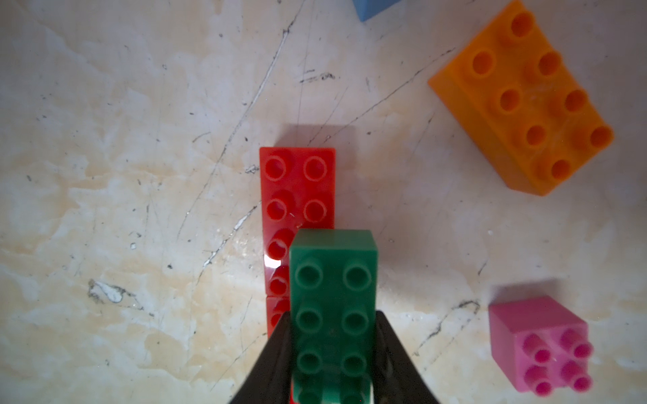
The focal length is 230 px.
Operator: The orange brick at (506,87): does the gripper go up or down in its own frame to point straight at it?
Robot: Shift up.
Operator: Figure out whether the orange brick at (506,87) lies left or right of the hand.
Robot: Right for the orange brick at (506,87).
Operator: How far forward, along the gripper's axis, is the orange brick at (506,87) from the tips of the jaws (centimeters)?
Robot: Still 3.3cm.
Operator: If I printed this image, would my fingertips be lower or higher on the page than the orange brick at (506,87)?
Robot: The fingertips are lower in the image.
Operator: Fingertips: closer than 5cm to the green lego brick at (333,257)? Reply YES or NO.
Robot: YES
